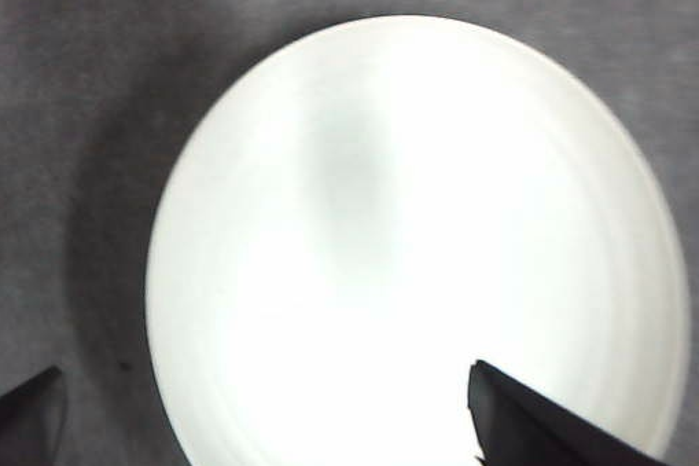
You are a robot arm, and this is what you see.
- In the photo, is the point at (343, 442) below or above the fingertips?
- Below
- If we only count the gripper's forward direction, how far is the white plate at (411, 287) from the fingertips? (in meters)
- 0.116 meters
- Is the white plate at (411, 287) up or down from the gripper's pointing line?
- Down
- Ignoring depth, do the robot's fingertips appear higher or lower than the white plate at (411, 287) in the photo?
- Lower
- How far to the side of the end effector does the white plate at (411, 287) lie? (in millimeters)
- Right by 54 millimeters
